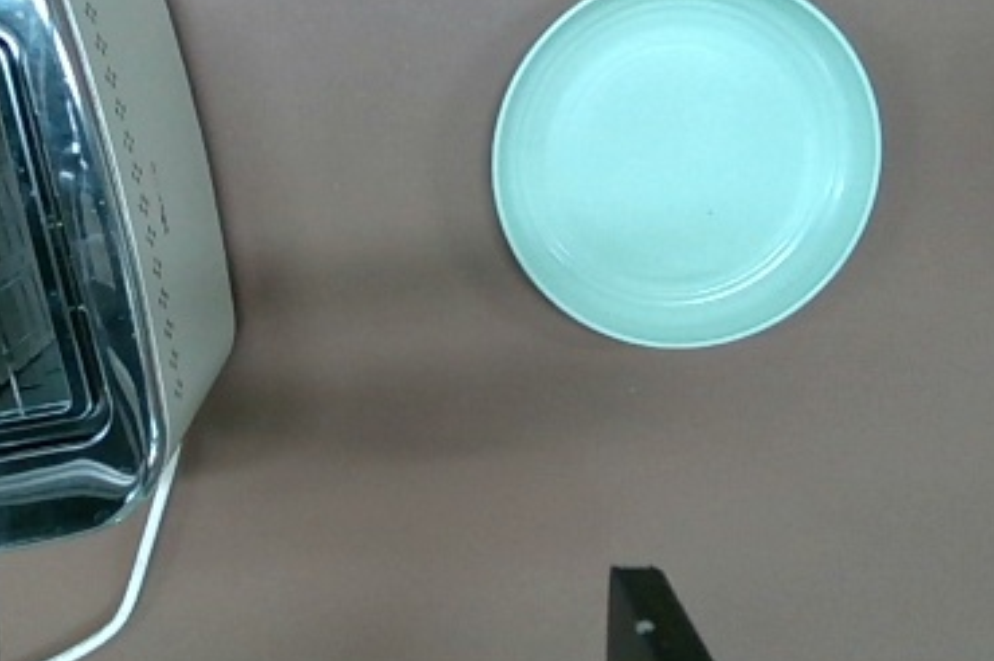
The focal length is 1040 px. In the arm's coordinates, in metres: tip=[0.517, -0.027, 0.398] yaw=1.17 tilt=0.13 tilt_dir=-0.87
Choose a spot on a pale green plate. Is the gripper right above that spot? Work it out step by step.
Pale green plate: pixel (689, 135)
Going straight down, the gripper lands at: (394, 159)
Offset right in the picture ~ 0.155 m
Offset up in the picture ~ 0.011 m
Picture right, in the arm's axes = (cos(yaw), sin(yaw)) = (cos(1.17), sin(1.17)) = (0.390, 0.921)
Picture up, in the arm's axes = (-sin(yaw), cos(yaw)) = (-0.921, 0.390)
Move = offset right * picture right + offset up * picture up = 0.155 * (0.390, 0.921) + 0.011 * (-0.921, 0.390) = (0.050, 0.147) m
New position = tip + move = (0.517, -0.027) + (0.050, 0.147) = (0.567, 0.120) m
Distance to move = sqrt(0.050**2 + 0.147**2) = 0.155 m
Lined up (within 0.02 m)? 0.155 >= 0.02, so no
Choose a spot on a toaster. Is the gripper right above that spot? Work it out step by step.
Toaster: pixel (1, 63)
Going straight down, the gripper lands at: (394, 159)
Offset right in the picture ~ -0.136 m
Offset up in the picture ~ 0.067 m
Picture right, in the arm's axes = (cos(yaw), sin(yaw)) = (cos(1.17), sin(1.17)) = (0.390, 0.921)
Picture up, in the arm's axes = (-sin(yaw), cos(yaw)) = (-0.921, 0.390)
Move = offset right * picture right + offset up * picture up = -0.136 * (0.390, 0.921) + 0.067 * (-0.921, 0.390) = (-0.115, -0.099) m
New position = tip + move = (0.517, -0.027) + (-0.115, -0.099) = (0.402, -0.126) m
Distance to move = sqrt((-0.115)**2 + (-0.099)**2) = 0.152 m
Lined up (within 0.02 m)? 0.152 >= 0.02, so no
